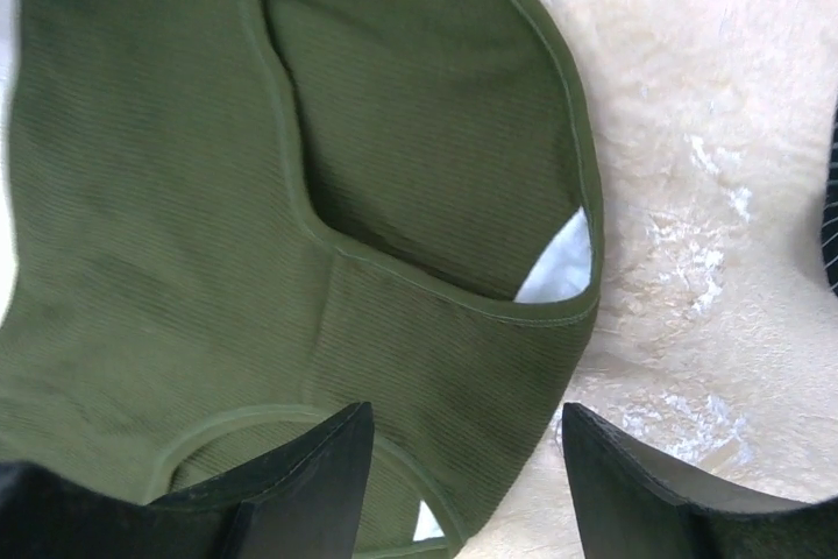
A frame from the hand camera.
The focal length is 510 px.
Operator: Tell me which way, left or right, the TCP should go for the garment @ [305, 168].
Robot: Left.
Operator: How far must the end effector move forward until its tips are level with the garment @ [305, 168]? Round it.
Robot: 6 centimeters.
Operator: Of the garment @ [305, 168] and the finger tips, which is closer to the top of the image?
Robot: The garment @ [305, 168].
